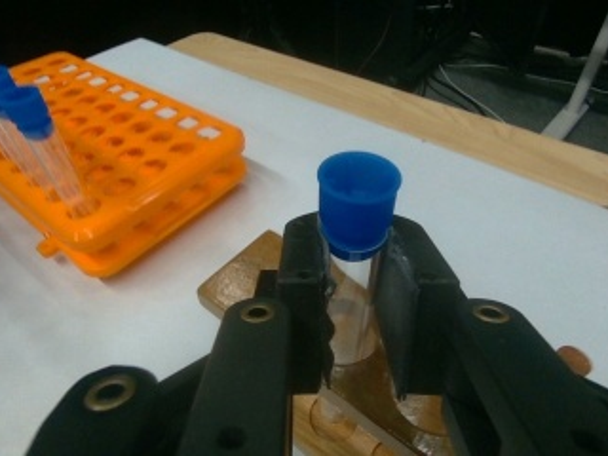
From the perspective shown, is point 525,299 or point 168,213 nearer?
point 525,299

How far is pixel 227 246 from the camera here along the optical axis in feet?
0.86

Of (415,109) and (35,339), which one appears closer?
(35,339)

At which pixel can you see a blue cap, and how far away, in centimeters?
[360,200], 6.9 centimeters

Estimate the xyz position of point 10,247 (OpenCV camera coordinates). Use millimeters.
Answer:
(-193, 13, 272)

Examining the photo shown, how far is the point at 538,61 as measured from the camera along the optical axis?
1.81 metres

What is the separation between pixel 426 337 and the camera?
7.4 centimetres

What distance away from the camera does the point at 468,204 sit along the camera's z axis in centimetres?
27.6

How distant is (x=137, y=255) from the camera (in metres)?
0.24

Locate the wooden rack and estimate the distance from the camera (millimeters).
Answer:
[234, 276], 136 millimeters

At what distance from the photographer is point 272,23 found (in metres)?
1.47

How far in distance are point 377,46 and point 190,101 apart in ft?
4.11

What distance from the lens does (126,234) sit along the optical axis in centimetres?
23.8

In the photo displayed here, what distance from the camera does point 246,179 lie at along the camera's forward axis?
308 mm

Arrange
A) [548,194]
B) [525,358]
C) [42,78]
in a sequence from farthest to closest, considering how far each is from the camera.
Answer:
[42,78], [548,194], [525,358]

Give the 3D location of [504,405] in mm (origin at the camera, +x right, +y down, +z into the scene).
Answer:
(25, 22, 51)

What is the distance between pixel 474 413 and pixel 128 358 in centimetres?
18.9

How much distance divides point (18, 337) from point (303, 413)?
0.16m

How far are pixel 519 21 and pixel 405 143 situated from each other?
1445mm
